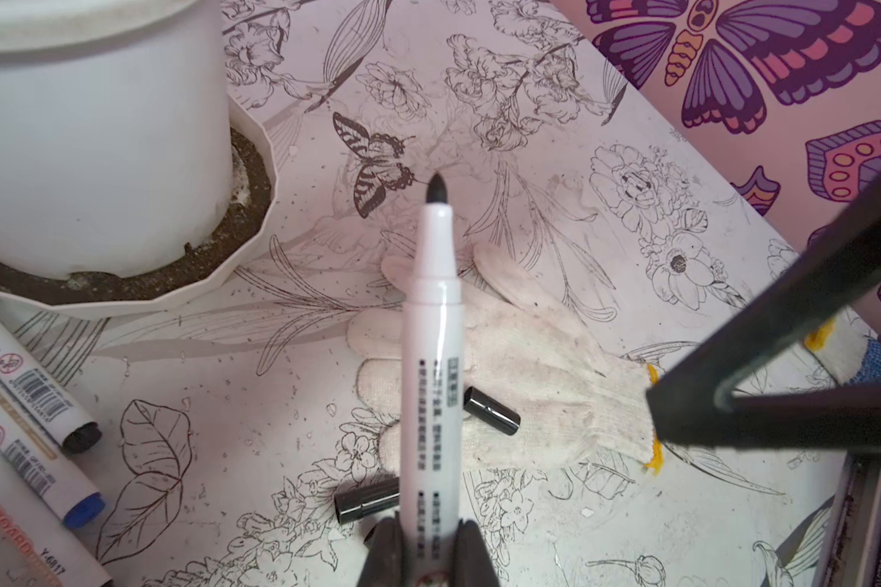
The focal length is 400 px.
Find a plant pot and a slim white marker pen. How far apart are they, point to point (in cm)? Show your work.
Plant pot: pixel (57, 117), depth ≈ 12.3 cm
Slim white marker pen: pixel (431, 309), depth ≈ 7.9 cm
Difference across the image ≈ 12.8 cm
Depth difference = 12.3 - 7.9 = 4.4 cm
Distance = √(difference across the image² + depth difference²) = √(12.8² + 4.4²) = 13.5 cm
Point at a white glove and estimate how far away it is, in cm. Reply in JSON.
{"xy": [537, 363], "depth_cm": 26.6}
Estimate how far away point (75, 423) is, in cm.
16.9
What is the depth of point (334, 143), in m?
0.292
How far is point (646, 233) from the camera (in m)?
0.365
